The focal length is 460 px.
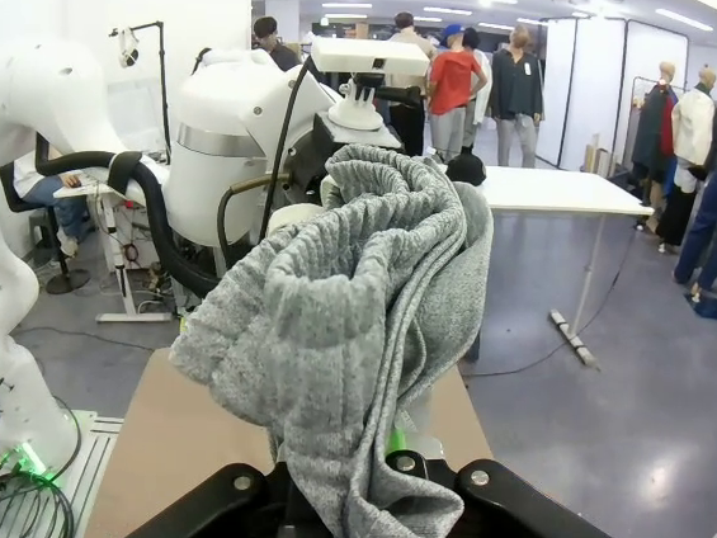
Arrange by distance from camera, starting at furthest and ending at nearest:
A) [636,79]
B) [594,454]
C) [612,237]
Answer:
[636,79], [612,237], [594,454]

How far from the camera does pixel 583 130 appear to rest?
512.3 centimetres

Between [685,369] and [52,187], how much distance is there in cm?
384.4

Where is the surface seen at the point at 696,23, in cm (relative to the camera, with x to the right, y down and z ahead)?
(418.0, -312.4, 404.3)

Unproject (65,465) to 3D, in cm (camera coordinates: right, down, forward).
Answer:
(-58.0, 37.9, 72.0)

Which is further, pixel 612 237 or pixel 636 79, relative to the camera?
pixel 636 79

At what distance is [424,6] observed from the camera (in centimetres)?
575.9

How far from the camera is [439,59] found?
3.585 m

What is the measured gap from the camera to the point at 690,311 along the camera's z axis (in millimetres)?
2524

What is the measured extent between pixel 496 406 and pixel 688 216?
9.313 ft

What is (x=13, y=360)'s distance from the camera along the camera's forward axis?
0.619 m

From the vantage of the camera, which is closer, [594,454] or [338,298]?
[338,298]

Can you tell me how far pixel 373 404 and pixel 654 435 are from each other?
2.163 m

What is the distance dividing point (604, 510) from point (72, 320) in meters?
2.928

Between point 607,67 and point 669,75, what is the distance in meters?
1.524

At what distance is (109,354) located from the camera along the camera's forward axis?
2.172 m

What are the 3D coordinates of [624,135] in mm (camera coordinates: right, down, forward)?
(3019, -1550, 4501)

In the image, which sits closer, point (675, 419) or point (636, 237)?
point (675, 419)

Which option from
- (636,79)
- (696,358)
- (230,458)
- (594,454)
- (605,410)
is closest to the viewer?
(230,458)

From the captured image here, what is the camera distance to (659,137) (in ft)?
10.936

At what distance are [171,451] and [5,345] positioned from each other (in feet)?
1.136

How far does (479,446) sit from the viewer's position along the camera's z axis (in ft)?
2.158

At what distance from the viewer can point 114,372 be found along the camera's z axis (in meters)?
2.053
